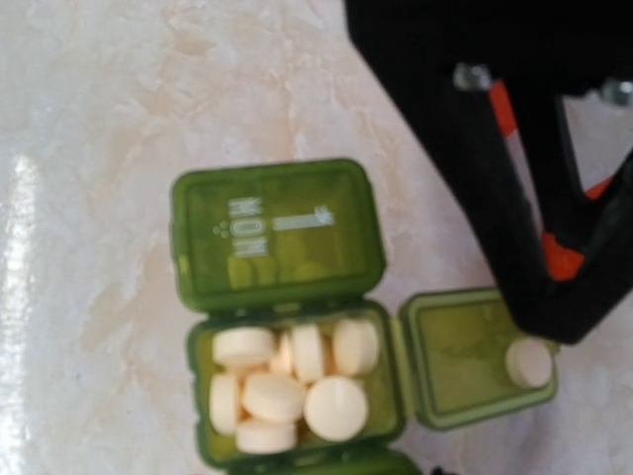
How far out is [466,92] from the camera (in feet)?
0.244

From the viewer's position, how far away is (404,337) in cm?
10.3

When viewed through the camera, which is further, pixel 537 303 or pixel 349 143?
pixel 349 143

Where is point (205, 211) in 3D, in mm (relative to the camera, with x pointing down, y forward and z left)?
(-5, 94, 20)

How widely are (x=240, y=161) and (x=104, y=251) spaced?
7.0cm

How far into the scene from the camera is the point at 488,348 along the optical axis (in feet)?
0.350

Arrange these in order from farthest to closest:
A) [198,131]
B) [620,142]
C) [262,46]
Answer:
1. [620,142]
2. [262,46]
3. [198,131]

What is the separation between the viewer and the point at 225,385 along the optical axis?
0.091 meters

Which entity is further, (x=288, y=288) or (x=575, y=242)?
(x=575, y=242)

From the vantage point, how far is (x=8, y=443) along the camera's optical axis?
16.3cm

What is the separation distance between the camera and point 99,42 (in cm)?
22.2

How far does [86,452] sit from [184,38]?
18.9 cm

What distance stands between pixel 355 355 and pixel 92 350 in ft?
0.420

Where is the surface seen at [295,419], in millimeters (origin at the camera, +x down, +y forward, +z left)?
(33, 90, 3)

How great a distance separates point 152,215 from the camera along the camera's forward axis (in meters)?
0.203

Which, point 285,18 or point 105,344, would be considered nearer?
point 105,344

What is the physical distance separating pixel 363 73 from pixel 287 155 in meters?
0.064

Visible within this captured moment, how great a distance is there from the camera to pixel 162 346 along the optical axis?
18.7cm

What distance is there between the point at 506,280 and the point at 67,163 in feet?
0.594

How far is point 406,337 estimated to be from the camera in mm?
103

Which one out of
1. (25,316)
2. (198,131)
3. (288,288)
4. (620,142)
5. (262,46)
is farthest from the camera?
(620,142)

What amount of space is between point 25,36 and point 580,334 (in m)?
0.256

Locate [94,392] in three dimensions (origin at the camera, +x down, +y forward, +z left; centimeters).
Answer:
(5.8, 17.6, 8.1)
